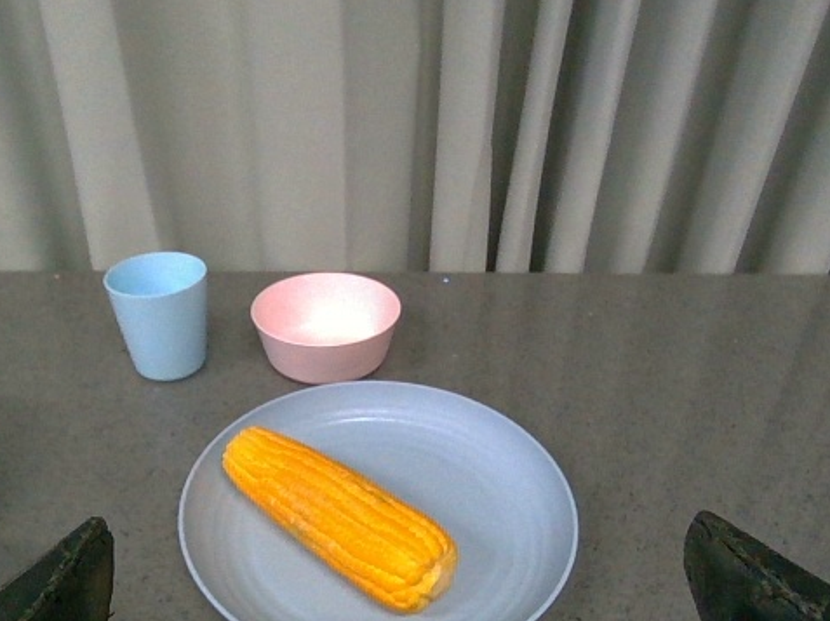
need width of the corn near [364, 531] 4.9 centimetres
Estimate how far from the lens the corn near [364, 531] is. 36.0 centimetres
